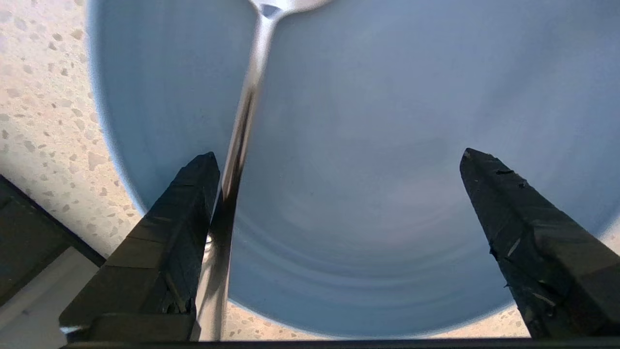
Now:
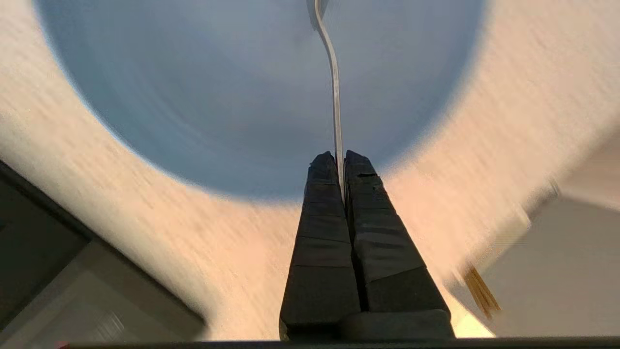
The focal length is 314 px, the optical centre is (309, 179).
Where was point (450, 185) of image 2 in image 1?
hidden
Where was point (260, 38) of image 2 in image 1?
[355, 60]
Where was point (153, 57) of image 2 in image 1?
[224, 80]
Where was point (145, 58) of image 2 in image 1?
[214, 81]
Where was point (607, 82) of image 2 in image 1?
out of view
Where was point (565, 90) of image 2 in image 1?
out of view
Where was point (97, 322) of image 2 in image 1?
out of view
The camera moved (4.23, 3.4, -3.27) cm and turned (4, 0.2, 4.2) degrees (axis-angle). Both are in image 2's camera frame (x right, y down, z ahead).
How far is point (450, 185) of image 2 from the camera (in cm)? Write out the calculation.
In image 1: hidden, so can't triangulate
Estimated depth ≈ 20.6 cm
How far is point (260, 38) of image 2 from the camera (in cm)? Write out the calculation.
In image 1: (355, 60)
Lens distortion: small
With the camera's turn undone = (355, 60) rotated by (-4, -0.2, -4.2) degrees = (345, 82)
Parallax in x = 345 - 260 = 85 px
Pixels from centre = 345 - 309 = 36 px
Depth = (focal length * move right - pixels from centre * move ahead) / parallax = (314 * 4.23 - 36 * (-3.27)) / 85 = (1328.22 - (-117.72)) / 85 = 1445.94 / 85 = 17.0 cm
